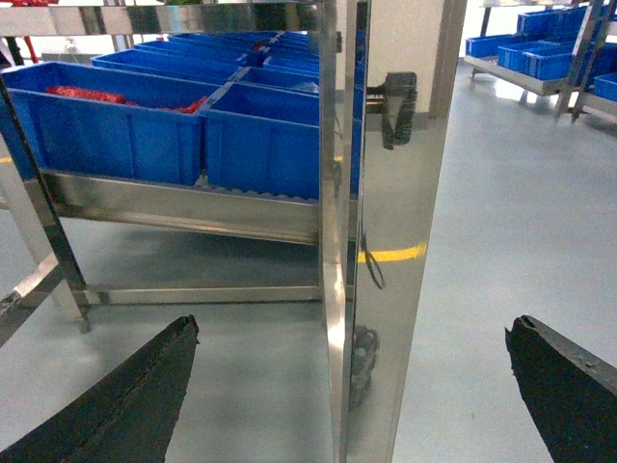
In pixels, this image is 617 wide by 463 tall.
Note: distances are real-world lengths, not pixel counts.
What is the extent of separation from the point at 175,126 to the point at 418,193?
29.06 inches

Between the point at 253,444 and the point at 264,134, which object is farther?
the point at 264,134

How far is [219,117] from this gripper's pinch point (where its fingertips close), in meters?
0.778

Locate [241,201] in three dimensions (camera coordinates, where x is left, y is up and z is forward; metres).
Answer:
(0.162, 0.086, 0.856)

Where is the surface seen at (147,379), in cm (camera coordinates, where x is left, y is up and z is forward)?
(3.4, -2.8, 7.8)

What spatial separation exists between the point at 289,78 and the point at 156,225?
2.780 ft

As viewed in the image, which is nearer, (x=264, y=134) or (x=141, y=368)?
(x=141, y=368)

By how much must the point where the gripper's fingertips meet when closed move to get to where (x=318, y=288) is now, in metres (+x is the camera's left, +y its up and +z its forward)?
(-0.001, -0.096, 0.836)

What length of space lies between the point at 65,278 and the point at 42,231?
4.24 inches

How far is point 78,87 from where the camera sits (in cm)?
106.2

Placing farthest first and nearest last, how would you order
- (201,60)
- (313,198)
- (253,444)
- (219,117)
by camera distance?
(201,60)
(313,198)
(219,117)
(253,444)

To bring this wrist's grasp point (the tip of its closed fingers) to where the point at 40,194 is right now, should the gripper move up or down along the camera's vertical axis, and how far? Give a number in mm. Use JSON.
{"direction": "up", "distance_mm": 111}

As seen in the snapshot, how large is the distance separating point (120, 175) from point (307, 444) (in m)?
0.687

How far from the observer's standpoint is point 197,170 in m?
0.882

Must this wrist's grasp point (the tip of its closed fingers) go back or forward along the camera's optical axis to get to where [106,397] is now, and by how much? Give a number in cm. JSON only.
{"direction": "back", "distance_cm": 3.0}

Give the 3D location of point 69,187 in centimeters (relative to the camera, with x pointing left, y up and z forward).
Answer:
(52.9, 11.3, 83.0)

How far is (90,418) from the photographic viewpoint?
0.067 meters

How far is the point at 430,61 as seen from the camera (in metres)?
0.156

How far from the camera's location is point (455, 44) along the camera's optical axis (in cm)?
15.4

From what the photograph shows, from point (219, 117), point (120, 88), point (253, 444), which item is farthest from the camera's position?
point (120, 88)

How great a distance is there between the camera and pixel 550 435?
0.084m

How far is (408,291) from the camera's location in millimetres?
222

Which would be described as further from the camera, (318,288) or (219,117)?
(318,288)

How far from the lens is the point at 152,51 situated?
1.437 m

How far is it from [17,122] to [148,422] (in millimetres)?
829

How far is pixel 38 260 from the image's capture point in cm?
80.7

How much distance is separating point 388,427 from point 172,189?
0.701 meters
